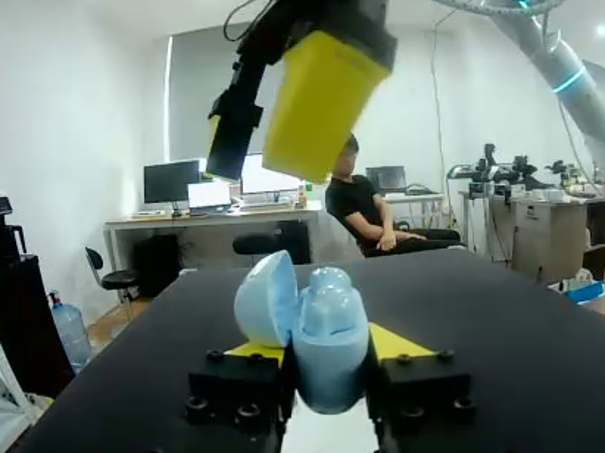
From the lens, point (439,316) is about 0.38 m away.
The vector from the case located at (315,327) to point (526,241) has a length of 2.00 m.
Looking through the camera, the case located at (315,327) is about 0.09 m away.
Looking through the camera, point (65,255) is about 1.63 m away.
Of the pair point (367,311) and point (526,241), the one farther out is point (526,241).
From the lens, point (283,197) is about 2.46 m away.
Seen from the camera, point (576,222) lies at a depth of 1.25 m.
